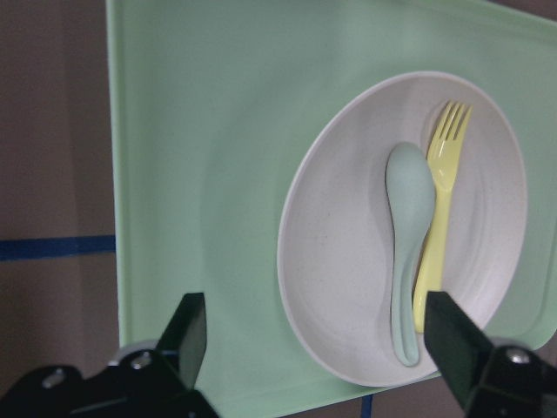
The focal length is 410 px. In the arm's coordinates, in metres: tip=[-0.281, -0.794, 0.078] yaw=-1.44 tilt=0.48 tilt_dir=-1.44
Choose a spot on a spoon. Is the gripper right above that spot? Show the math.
Spoon: at (411, 191)
Going straight down, the gripper lands at: (244, 252)
Error right in the image ≈ 0.104 m
Error up in the image ≈ 0.028 m
Image right, in the arm's axes = (cos(yaw), sin(yaw)) = (cos(-1.44), sin(-1.44)) = (0.130, -0.991)
Image up, in the arm's axes = (-sin(yaw), cos(yaw)) = (0.991, 0.130)
Move = error right × image right + error up × image up = 0.104 × (0.130, -0.991) + 0.028 × (0.991, 0.130) = (0.041, -0.099) m
Target = tip + move = (-0.281, -0.794) + (0.041, -0.099) = (-0.240, -0.893) m
Length of the move = √(0.041² + (-0.099)²) = 0.107 m
Lined up (within 0.02 m)? 0.107 ≥ 0.02, so no
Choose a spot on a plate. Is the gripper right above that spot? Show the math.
Plate: at (335, 231)
Going straight down, the gripper lands at: (244, 252)
Error right in the image ≈ 0.059 m
Error up in the image ≈ 0.004 m
Image right, in the arm's axes = (cos(yaw), sin(yaw)) = (cos(-1.44), sin(-1.44)) = (0.130, -0.991)
Image up, in the arm's axes = (-sin(yaw), cos(yaw)) = (0.991, 0.130)
Move = error right × image right + error up × image up = 0.059 × (0.130, -0.991) + 0.004 × (0.991, 0.130) = (0.012, -0.058) m
Target = tip + move = (-0.281, -0.794) + (0.012, -0.058) = (-0.269, -0.852) m
Length of the move = √(0.012² + (-0.058)²) = 0.059 m
Lined up (within 0.02 m)? 0.059 ≥ 0.02, so no
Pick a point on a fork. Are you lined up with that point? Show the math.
Fork: at (444, 152)
Going straight down, the gripper lands at: (244, 252)
Error right in the image ≈ 0.138 m
Error up in the image ≈ 0.048 m
Image right, in the arm's axes = (cos(yaw), sin(yaw)) = (cos(-1.44), sin(-1.44)) = (0.130, -0.991)
Image up, in the arm's axes = (-sin(yaw), cos(yaw)) = (0.991, 0.130)
Move = error right × image right + error up × image up = 0.138 × (0.130, -0.991) + 0.048 × (0.991, 0.130) = (0.066, -0.131) m
Target = tip + move = (-0.281, -0.794) + (0.066, -0.131) = (-0.215, -0.925) m
Length of the move = √(0.066² + (-0.131)²) = 0.147 m
Lined up (within 0.02 m)? 0.147 ≥ 0.02, so no
